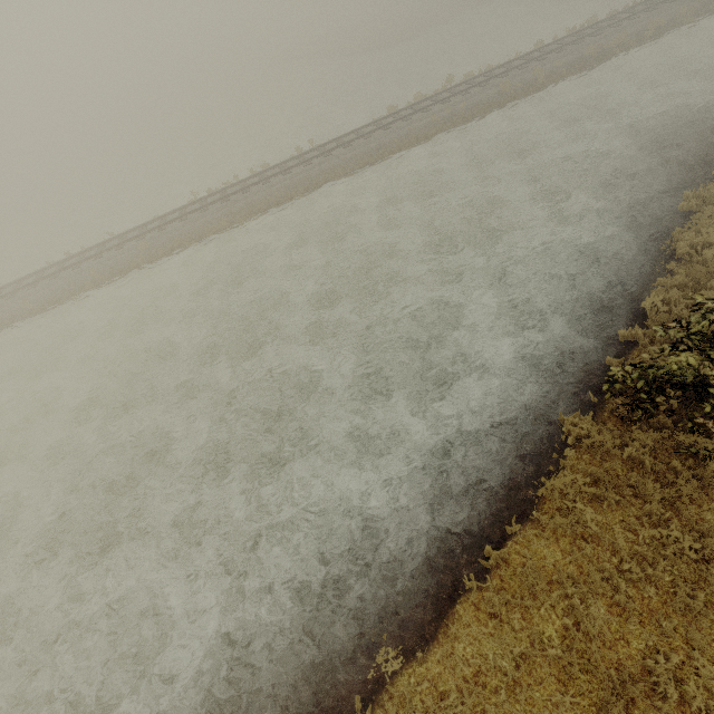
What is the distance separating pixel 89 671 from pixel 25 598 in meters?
3.38

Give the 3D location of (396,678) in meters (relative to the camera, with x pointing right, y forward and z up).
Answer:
(0.68, 6.13, -5.53)

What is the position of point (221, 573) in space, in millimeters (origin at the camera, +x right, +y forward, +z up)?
(-3183, 8383, -5095)

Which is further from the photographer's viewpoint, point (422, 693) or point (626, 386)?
point (626, 386)

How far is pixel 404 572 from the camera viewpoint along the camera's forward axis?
7.23 m

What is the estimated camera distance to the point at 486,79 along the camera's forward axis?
2344 centimetres

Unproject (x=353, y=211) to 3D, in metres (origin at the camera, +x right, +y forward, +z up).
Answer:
(-0.21, 18.83, 7.68)

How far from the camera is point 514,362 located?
32.3 feet

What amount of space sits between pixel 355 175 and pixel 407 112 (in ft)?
22.8

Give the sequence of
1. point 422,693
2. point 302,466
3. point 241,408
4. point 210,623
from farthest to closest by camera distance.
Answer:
point 241,408
point 302,466
point 210,623
point 422,693

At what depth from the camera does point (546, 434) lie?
8.21m

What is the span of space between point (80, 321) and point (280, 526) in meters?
18.4

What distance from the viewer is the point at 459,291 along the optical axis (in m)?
12.4

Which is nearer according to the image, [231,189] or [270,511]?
[270,511]

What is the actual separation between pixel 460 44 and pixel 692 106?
29.8m

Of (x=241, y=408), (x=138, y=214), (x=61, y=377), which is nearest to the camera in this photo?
(x=241, y=408)

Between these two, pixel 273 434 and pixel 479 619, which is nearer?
pixel 479 619

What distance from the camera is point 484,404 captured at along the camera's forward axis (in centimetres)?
926

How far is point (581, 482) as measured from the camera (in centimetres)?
680

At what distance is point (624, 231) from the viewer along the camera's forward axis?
39.2 ft
